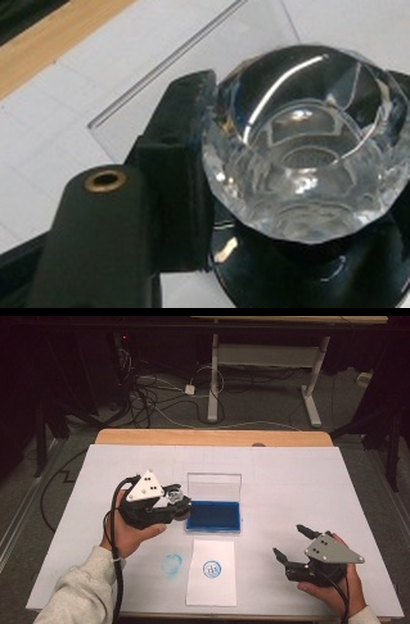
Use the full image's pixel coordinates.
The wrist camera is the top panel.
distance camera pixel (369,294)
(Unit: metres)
0.093 metres
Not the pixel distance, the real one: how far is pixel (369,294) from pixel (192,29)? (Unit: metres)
0.336 metres
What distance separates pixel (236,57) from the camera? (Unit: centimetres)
25.8 centimetres
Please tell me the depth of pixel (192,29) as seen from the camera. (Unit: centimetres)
39.5 centimetres
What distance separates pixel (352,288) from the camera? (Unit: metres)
0.094 metres
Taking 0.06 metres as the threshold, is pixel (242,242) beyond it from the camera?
Yes
